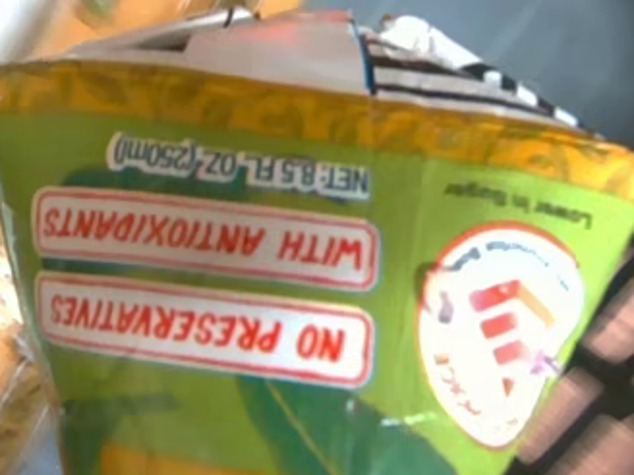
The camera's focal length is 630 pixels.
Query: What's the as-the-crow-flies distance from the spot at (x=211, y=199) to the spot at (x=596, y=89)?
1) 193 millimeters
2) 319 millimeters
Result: 1
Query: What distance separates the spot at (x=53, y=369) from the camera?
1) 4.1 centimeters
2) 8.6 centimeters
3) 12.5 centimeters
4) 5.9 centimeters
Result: 4
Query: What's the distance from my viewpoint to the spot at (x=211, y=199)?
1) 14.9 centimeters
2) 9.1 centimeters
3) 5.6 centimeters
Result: 3
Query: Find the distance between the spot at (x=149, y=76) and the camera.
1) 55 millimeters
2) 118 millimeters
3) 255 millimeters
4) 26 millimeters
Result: 1
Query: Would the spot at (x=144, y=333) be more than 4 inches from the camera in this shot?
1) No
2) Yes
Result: 1
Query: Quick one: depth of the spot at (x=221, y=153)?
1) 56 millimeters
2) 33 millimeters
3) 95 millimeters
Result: 1
